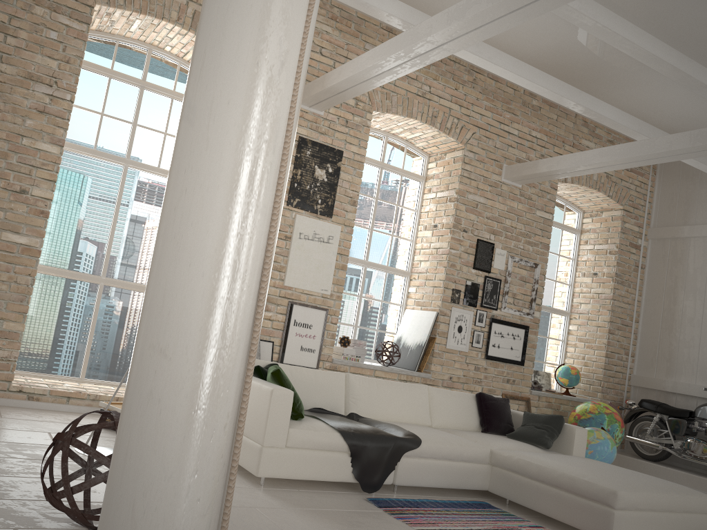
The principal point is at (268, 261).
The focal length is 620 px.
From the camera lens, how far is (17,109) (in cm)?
541

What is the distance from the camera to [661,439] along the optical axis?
826cm

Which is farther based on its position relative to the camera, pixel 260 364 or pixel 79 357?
pixel 79 357

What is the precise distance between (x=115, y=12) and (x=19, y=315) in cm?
300

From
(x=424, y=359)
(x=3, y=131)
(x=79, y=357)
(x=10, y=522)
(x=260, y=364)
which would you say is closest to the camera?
(x=10, y=522)

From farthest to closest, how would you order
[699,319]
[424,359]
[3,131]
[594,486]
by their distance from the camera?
[699,319] > [424,359] > [3,131] > [594,486]

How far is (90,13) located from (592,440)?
6.80 m

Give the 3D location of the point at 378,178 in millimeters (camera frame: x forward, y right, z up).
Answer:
(7982, 1427, 1083)

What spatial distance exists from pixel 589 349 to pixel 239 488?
7158mm

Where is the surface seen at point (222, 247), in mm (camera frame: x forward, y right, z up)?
(1124, -84, 26)

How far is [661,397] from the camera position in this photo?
8790 millimetres

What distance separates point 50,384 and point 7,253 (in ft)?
4.33

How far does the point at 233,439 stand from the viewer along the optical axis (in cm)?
115

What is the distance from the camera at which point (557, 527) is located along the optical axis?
4506mm

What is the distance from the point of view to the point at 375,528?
3.68 m

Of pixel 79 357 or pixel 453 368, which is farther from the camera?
pixel 453 368

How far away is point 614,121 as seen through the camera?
23.4ft

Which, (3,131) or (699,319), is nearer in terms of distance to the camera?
(3,131)

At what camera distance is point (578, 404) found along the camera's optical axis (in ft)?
28.4

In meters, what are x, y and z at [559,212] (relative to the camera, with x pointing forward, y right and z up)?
(9.54, 4.51, 0.77)

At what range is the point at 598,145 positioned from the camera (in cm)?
892

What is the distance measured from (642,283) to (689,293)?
0.66 meters

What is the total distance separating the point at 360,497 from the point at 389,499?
0.23m
